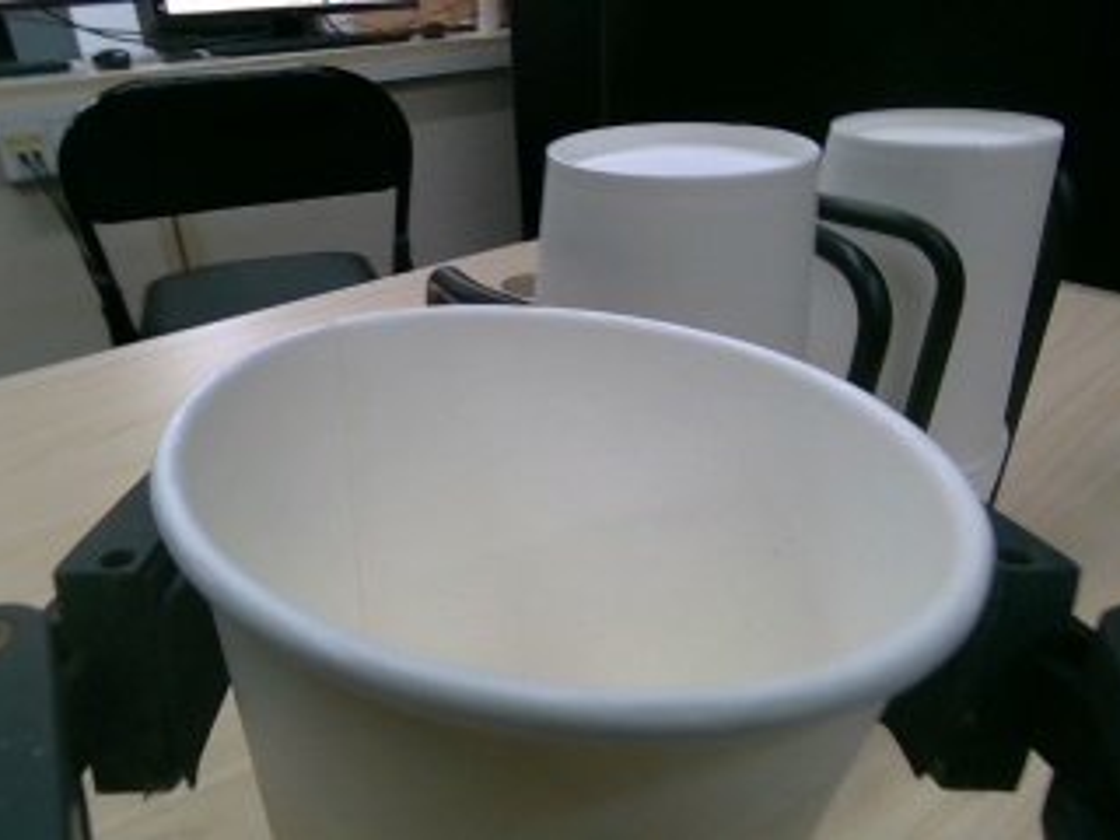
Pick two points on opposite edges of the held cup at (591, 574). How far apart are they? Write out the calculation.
Physical size ≈ 6.4 cm
Edge pixels: (187, 574), (988, 574)
Size in the image = 988 - 187 = 801 px
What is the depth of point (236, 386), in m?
0.082
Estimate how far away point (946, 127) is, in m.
0.204
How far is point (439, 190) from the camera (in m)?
1.730
